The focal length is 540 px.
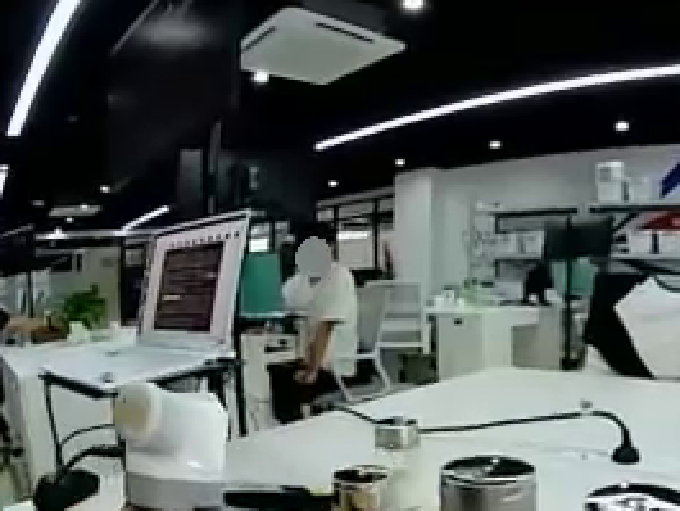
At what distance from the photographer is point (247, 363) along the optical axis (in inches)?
95.17

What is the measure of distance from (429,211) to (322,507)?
566.3 cm

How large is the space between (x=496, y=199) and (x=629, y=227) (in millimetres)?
1524

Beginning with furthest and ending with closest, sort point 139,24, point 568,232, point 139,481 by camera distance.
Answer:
point 568,232 → point 139,24 → point 139,481

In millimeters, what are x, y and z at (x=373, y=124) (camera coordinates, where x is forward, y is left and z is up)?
(5290, -271, 1296)

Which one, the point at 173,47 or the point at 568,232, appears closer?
the point at 173,47

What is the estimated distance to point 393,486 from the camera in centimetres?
48.2

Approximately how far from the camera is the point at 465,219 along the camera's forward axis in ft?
19.529

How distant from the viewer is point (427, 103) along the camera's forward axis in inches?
193.55

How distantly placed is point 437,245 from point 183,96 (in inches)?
204.75

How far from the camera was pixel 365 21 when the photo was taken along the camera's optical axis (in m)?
3.162

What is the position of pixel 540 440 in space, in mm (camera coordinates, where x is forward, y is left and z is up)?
(675, -271, -253)

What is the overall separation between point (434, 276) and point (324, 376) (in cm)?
344.4

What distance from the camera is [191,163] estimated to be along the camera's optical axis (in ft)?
7.203

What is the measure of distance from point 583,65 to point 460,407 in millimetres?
4086

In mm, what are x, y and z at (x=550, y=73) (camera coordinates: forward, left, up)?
(4293, -1681, 1656)

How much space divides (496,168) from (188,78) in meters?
5.508

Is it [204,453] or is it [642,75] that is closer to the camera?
[204,453]

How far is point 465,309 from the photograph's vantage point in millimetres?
3761

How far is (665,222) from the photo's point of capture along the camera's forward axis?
15.300ft

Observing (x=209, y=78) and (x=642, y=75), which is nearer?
(x=209, y=78)

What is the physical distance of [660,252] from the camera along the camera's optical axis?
4.574 m

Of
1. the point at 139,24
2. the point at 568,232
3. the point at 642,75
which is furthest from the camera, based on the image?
the point at 568,232
